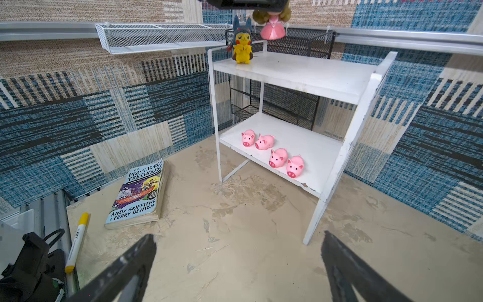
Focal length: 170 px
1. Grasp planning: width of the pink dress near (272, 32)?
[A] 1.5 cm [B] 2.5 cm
B
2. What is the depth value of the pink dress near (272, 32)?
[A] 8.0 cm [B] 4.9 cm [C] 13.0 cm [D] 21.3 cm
D
